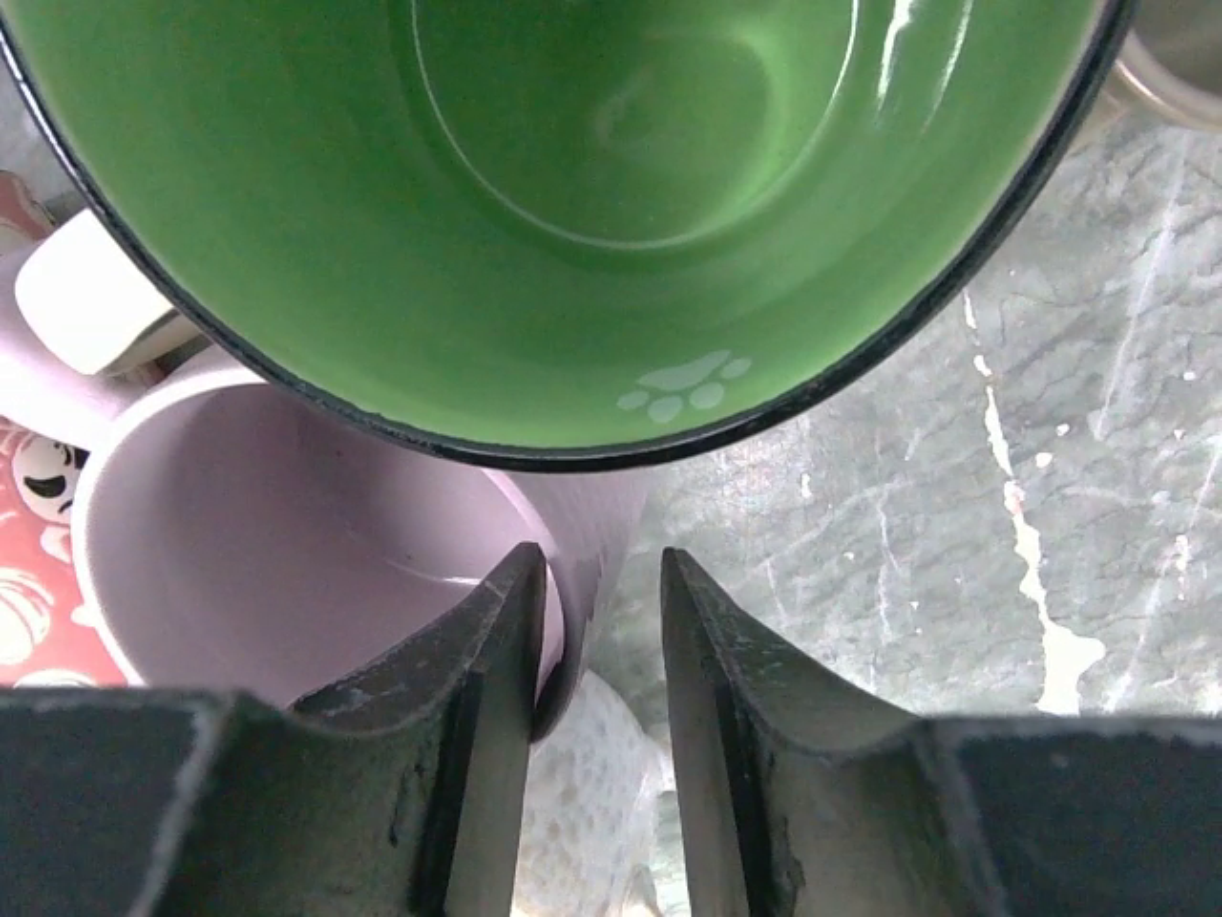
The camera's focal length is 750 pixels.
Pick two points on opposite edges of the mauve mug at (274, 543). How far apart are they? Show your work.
Real size ~ 8.9 cm
Edge pixels: (78, 486), (584, 635)
Size in the image = sqrt((584 - 78)**2 + (635 - 486)**2) = 527 px
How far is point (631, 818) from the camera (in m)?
0.188
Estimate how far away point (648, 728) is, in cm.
24.1
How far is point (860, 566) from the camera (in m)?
0.207
